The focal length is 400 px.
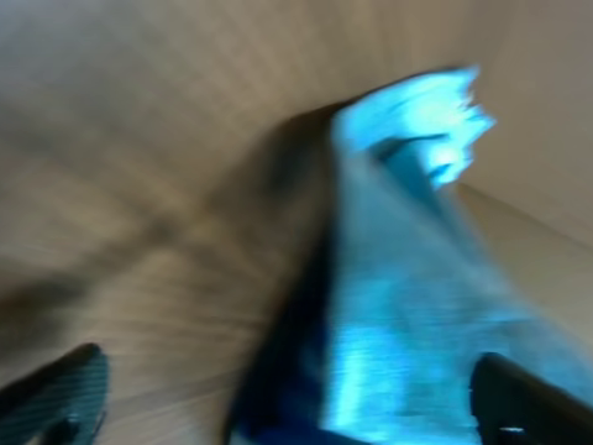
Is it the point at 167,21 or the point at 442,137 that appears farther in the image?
the point at 442,137

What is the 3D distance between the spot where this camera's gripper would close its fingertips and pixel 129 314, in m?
0.053

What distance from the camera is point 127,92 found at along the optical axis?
0.079 metres

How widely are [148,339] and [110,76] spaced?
0.091 metres

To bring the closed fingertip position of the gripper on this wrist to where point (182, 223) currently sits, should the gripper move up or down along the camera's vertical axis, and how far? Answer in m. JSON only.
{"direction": "up", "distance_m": 0.034}

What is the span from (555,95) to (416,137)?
356 millimetres

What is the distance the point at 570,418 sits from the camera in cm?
6.3

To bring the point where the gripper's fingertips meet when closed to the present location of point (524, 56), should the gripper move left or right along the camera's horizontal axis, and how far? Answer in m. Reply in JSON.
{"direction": "right", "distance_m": 0.280}

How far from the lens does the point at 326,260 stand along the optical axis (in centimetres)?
28.0

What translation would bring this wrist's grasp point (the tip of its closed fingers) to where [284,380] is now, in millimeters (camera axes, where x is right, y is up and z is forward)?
(-7, -90, 221)

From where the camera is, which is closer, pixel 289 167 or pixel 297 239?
pixel 289 167

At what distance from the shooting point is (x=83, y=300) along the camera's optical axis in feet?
0.324

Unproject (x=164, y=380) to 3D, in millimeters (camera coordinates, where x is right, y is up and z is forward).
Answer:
(-53, -64, 160)

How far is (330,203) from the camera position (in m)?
0.222

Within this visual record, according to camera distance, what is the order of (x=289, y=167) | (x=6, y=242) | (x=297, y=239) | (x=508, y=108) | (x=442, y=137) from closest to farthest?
(x=6, y=242), (x=289, y=167), (x=297, y=239), (x=442, y=137), (x=508, y=108)

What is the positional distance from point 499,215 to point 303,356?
0.788 metres

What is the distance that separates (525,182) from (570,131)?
8.59 inches

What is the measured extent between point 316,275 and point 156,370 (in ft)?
0.472

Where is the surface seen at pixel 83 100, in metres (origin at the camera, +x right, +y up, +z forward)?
(-0.039, 0.022, 0.072)

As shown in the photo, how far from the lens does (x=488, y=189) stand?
35.67 inches

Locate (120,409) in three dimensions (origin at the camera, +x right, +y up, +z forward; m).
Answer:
(-0.063, -0.067, 0.143)

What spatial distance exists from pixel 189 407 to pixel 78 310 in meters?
0.123

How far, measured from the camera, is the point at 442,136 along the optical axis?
1.138 feet

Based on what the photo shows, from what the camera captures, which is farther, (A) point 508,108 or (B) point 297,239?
(A) point 508,108

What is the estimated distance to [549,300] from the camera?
88.2 centimetres

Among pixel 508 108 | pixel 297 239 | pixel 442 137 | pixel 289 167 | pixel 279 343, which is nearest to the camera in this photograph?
pixel 289 167

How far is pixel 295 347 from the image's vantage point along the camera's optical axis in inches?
12.10
